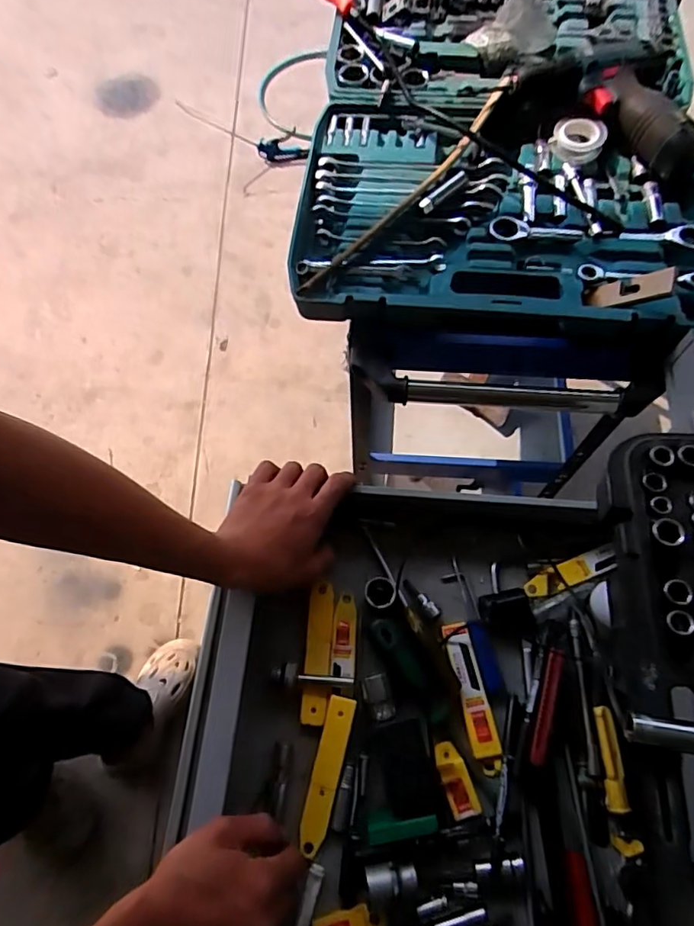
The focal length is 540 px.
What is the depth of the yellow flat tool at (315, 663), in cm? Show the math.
Edges: (323, 581), (312, 727)
Real size parallel to the image plane: about 13.9 cm
Size in pixels = sqrt((323 - 312)^2 + (727 - 581)^2) = 146 px
Distance = focal length * real size / size in pixels = 540 * 13.9 / 146 = 51.4 cm
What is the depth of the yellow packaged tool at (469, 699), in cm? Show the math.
Edges: (455, 623), (492, 773)
Real size parallel to the image plane: about 14.0 cm
Size in pixels = sqrt((492 - 455)^2 + (773 - 623)^2) = 154 px
Distance = focal length * real size / size in pixels = 540 * 14.0 / 154 = 49.1 cm
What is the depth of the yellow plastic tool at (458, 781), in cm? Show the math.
Edges: (443, 740), (469, 819)
Real size parallel to the image plane: about 7.1 cm
Size in pixels = sqrt((469 - 443)^2 + (819 - 740)^2) = 83 px
Distance = focal length * real size / size in pixels = 540 * 7.1 / 83 = 46.2 cm
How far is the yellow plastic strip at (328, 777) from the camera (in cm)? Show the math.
Edges: (345, 696), (305, 858)
Real size parallel to the image plane: about 14.4 cm
Size in pixels = sqrt((345 - 305)^2 + (858 - 696)^2) = 167 px
Distance = focal length * real size / size in pixels = 540 * 14.4 / 167 = 46.6 cm
